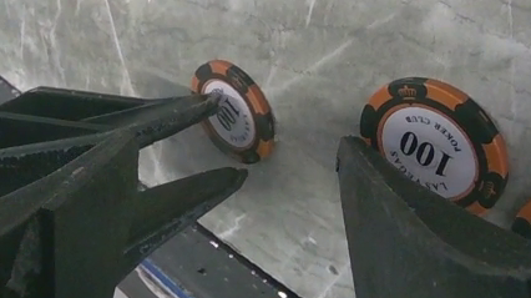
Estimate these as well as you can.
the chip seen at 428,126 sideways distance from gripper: right 48 mm
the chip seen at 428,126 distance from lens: 135 mm
